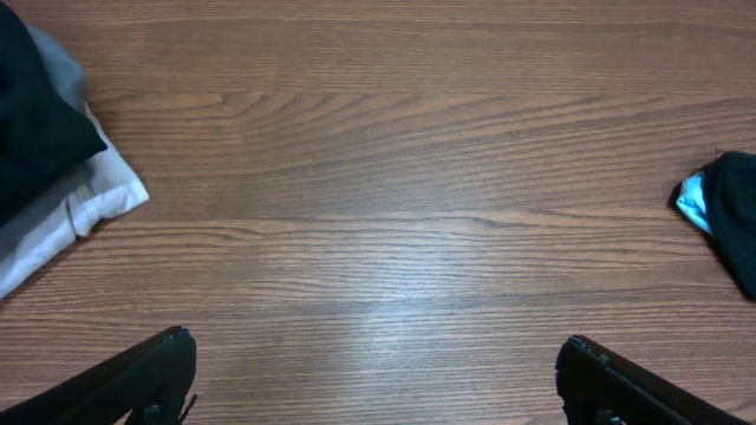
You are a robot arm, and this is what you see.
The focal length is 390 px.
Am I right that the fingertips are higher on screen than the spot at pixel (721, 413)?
yep

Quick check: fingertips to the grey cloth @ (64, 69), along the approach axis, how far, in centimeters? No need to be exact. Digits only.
21

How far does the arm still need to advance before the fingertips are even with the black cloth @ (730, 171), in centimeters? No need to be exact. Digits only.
25

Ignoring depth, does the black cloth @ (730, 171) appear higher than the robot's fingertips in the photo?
yep

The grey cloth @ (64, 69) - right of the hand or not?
nope

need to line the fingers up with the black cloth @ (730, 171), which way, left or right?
right

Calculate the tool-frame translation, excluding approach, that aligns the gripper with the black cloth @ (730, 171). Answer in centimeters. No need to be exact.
right: 31, down: 4

